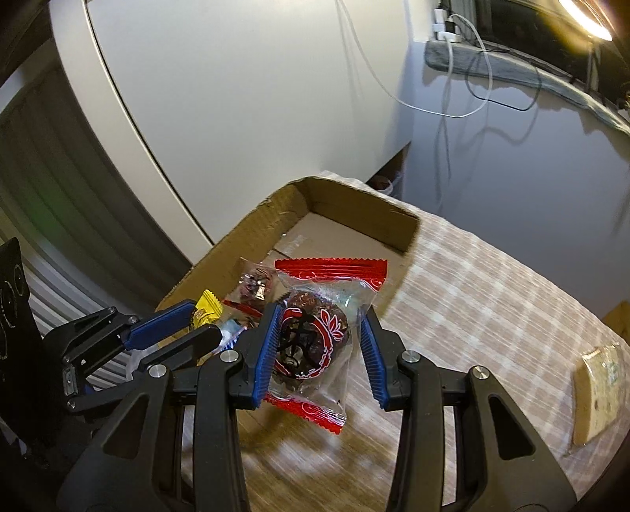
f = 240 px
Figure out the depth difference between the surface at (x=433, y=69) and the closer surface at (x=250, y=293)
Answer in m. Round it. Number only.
0.20

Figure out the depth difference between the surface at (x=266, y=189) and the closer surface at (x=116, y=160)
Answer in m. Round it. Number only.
0.19

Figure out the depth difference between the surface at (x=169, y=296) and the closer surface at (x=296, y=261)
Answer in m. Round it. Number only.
0.10

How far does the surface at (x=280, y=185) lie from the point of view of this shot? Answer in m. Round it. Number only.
0.37

